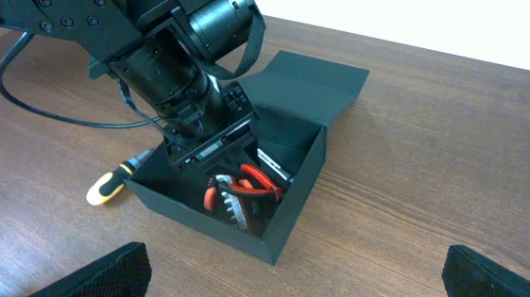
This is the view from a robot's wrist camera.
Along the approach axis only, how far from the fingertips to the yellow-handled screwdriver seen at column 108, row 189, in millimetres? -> 300 millimetres.
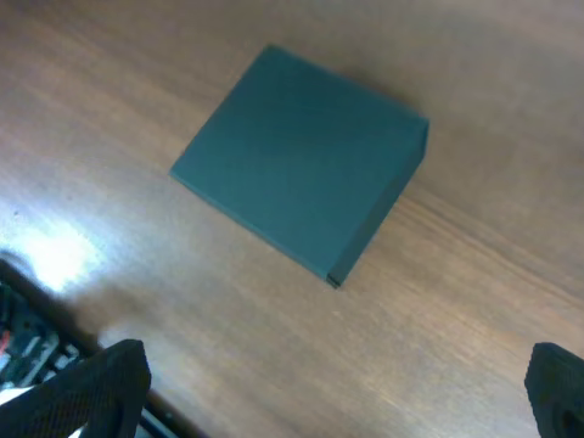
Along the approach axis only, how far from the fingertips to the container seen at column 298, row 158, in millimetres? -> 309 millimetres.
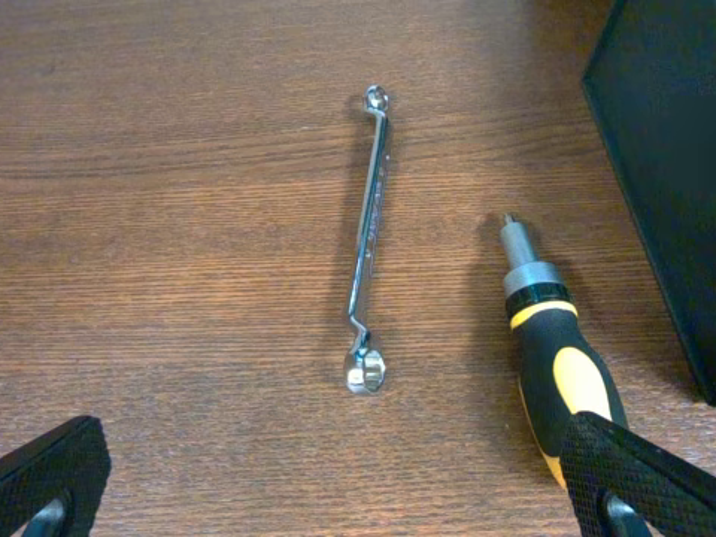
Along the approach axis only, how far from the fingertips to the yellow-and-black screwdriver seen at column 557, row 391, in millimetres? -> 55 millimetres.
